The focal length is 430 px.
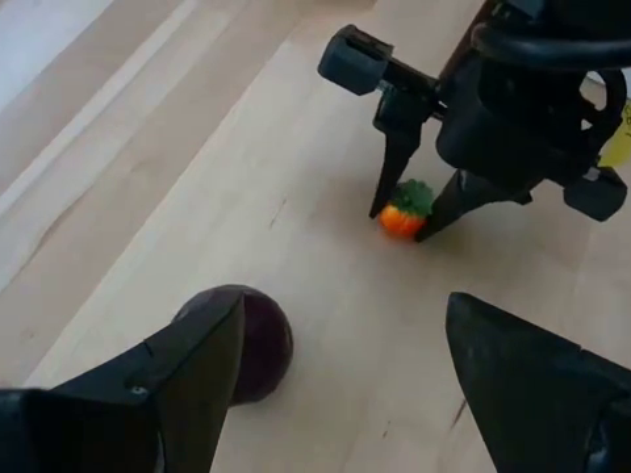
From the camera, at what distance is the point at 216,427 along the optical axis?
0.305 feet

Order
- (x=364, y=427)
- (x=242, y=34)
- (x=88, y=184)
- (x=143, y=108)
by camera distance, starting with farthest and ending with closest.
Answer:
1. (x=242, y=34)
2. (x=143, y=108)
3. (x=88, y=184)
4. (x=364, y=427)

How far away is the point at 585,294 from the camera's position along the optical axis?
30.7cm

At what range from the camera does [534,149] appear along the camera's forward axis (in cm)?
18.1

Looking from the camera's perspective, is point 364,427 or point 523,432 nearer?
point 523,432

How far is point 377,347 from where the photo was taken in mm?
275

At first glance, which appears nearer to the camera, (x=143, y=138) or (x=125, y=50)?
(x=143, y=138)

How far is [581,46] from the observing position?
0.15 m

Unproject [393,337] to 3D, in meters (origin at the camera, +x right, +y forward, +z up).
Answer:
(0.051, 0.279, -0.066)

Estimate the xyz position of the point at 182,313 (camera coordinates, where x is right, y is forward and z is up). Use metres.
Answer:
(-0.073, 0.229, -0.042)

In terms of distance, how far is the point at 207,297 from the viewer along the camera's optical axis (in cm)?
23.1

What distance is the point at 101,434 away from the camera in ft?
0.17

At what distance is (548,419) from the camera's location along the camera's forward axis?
68 millimetres

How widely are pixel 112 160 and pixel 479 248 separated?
0.27m

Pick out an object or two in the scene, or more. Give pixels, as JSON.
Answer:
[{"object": "round purple eggplant", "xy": [251, 344]}]

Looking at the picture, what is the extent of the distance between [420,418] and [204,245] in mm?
177

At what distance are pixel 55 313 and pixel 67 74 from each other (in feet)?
0.62

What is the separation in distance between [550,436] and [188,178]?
0.908ft
